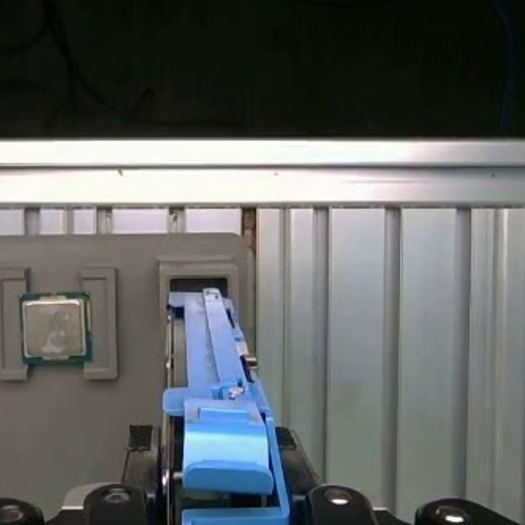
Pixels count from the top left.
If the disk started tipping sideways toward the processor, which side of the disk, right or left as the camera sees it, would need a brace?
Left.
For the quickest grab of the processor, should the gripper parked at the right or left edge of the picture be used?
Left.
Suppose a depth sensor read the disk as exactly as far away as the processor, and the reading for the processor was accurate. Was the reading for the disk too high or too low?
Too high.
